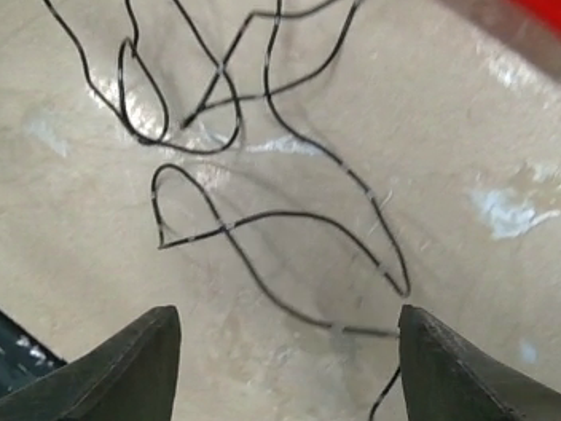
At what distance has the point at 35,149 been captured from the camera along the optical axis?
0.756 feet

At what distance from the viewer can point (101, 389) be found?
92mm

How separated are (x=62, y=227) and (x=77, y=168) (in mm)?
23

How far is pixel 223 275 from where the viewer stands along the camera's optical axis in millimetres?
221

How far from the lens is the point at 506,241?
0.654ft

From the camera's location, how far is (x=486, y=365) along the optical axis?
0.331 feet

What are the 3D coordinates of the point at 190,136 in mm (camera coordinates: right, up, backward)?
(-31, 25, -218)

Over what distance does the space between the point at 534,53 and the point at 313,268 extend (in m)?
0.10

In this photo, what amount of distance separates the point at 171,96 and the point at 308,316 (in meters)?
0.09

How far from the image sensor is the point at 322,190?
21.0cm

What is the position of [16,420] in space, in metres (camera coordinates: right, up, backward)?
(-0.034, -0.027, -0.080)

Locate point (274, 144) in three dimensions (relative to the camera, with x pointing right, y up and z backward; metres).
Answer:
(-0.002, 0.022, -0.212)

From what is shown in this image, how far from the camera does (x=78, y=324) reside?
0.23m

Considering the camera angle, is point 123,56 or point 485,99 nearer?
point 485,99

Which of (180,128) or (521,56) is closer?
(521,56)

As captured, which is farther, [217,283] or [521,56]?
[217,283]

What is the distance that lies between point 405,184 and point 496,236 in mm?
34

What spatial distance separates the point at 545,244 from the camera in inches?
7.75

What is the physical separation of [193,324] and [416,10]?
0.13 meters

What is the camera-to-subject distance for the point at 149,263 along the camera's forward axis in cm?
22.6

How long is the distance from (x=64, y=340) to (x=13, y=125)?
0.08 metres
